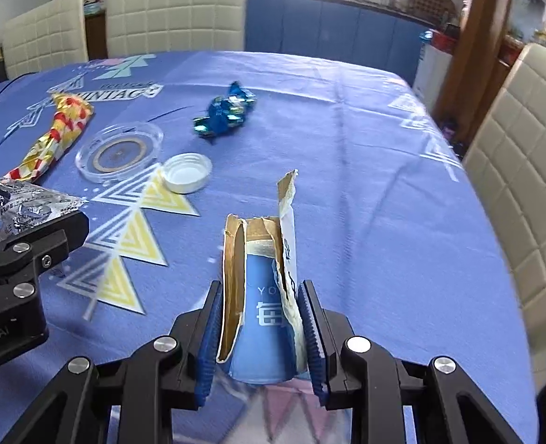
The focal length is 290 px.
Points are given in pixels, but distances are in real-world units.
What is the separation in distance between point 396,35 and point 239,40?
252.8 centimetres

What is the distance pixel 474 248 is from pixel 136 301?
260mm

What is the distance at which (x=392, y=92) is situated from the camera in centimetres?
39.9

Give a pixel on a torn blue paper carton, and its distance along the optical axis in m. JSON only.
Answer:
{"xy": [262, 296], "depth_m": 0.109}

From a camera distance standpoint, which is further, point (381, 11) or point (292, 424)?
point (381, 11)

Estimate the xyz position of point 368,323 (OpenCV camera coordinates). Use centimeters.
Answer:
(5.7, 6.0, 15.8)

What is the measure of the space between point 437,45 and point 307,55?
1528 millimetres

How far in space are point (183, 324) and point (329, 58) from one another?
3.084 m

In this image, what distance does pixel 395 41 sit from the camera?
2.297 meters

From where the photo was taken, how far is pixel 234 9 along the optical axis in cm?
55.1

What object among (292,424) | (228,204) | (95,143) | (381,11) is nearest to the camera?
(292,424)

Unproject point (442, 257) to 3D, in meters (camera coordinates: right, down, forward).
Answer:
(0.130, 0.027, 0.194)

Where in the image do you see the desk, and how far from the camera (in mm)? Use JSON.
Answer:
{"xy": [356, 132], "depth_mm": 298}

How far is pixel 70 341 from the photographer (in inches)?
5.19

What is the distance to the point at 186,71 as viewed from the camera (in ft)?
1.312

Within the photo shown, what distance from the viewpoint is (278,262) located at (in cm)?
11.3

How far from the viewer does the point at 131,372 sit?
61mm

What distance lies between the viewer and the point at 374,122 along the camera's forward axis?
0.319m

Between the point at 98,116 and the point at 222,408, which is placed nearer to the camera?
the point at 222,408
